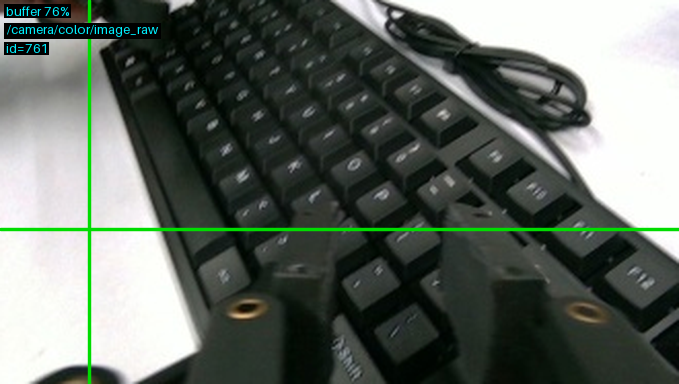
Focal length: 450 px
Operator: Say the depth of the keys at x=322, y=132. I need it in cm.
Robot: Close to 18.6 cm.
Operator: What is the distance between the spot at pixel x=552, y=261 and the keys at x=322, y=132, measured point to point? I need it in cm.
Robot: About 10.1 cm, straight-line.
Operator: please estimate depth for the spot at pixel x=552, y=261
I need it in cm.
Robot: 12.7 cm, roughly.
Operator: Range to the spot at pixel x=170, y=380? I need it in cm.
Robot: About 6.1 cm.
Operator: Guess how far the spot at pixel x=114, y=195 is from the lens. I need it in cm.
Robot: Roughly 21.2 cm from the viewpoint.
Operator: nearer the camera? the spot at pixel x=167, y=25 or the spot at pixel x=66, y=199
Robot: I'd say the spot at pixel x=167, y=25.
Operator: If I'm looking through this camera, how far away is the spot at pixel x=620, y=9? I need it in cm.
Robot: Approximately 22.6 cm.
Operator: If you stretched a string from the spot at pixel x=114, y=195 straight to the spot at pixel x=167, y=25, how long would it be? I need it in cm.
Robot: I get 8.8 cm.
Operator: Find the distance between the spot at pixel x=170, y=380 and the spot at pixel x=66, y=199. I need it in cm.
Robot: My estimate is 19.1 cm.
